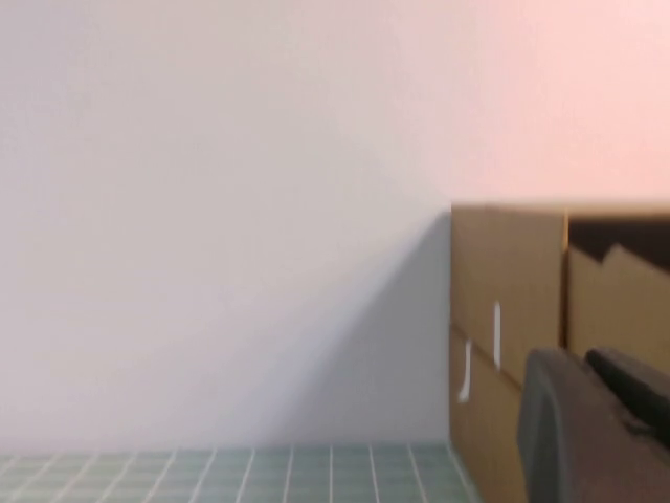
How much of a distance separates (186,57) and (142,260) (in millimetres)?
219

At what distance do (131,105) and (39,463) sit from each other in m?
0.401

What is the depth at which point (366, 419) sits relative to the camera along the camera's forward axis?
71.0 centimetres

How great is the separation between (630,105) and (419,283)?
286 mm

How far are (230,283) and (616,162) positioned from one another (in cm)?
42.9

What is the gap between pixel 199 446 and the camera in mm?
716

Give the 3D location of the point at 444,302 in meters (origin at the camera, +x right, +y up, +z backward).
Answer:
(0.127, -0.046, -0.693)

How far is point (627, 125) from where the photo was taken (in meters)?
0.668

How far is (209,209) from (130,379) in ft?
0.690

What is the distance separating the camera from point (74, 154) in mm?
675

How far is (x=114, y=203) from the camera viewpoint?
681mm

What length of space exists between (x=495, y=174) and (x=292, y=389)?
322 mm

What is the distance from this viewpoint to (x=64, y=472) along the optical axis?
0.678 m

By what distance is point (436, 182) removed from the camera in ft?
2.220

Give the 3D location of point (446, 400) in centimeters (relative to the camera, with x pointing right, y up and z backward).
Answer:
(13.1, -15.6, -70.6)

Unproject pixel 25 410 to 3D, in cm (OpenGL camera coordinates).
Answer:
(-33.6, -16.7, -71.1)

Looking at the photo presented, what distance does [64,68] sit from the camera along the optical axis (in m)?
0.662

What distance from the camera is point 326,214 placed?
2.236ft
